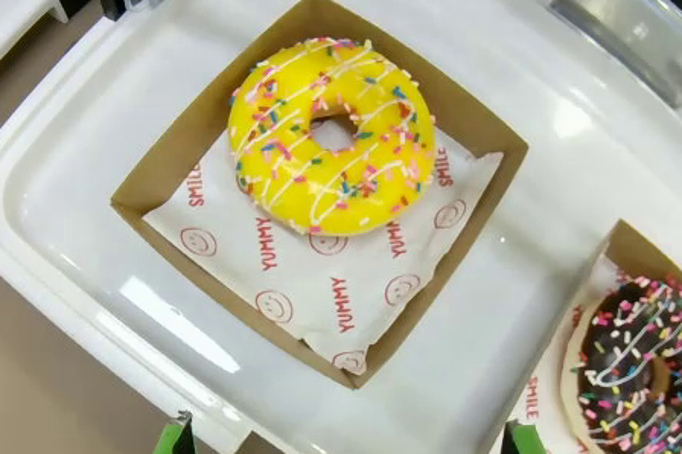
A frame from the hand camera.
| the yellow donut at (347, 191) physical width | 0.089 m |
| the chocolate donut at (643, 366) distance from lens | 0.222 m |
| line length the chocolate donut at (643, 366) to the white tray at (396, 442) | 0.120 m |
